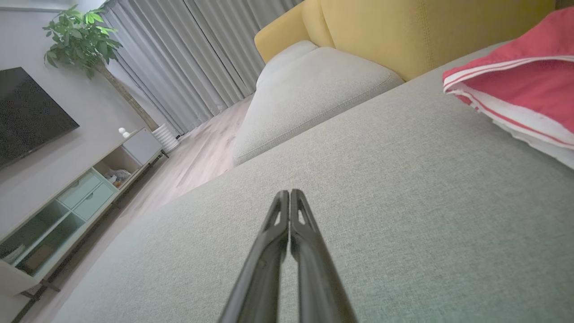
shallower of pixel (220, 290) and pixel (378, 218):
pixel (378, 218)
pixel (290, 69) camera range:
1210 mm
pixel (271, 117) camera distance:
705 mm
depth of pixel (166, 107):
3668 mm
